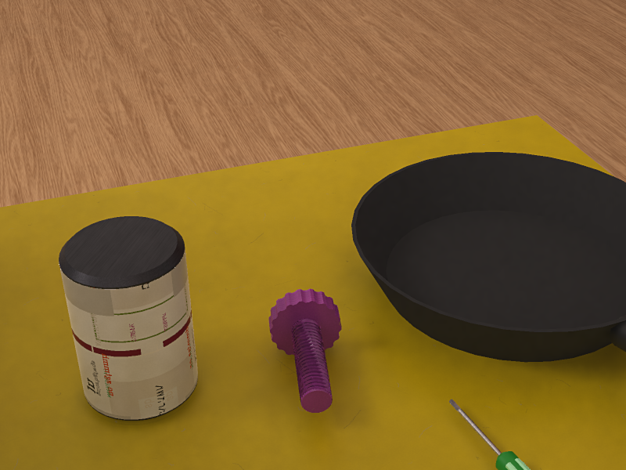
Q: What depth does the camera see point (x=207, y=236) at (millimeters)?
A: ~761 mm.
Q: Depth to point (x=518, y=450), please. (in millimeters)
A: ~560 mm.
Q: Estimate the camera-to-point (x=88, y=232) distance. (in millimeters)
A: ~565 mm.
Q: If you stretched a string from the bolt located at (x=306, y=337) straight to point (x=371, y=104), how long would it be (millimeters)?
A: ~1837 mm.
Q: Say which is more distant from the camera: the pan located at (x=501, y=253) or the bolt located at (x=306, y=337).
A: The pan.
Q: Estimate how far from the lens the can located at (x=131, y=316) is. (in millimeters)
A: ~536 mm.
